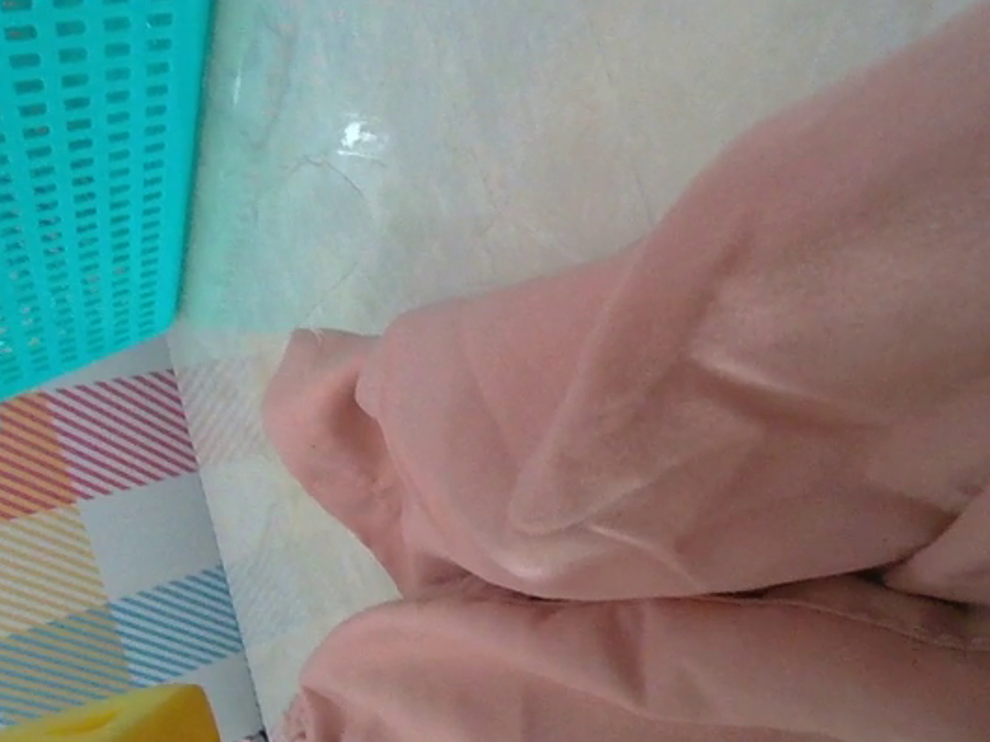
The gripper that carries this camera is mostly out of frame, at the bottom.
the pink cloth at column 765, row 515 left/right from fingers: right: 1in
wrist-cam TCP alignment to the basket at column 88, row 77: left: 6in and up: 3in
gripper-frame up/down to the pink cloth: up: 1in
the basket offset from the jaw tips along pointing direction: 8in
